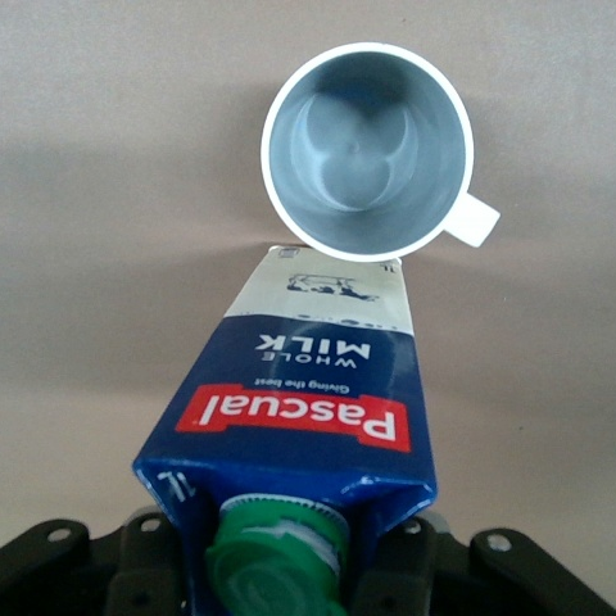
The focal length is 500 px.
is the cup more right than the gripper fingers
Yes
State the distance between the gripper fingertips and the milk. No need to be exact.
2 inches
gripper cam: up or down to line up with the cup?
Up
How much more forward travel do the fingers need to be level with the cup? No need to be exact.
5 inches
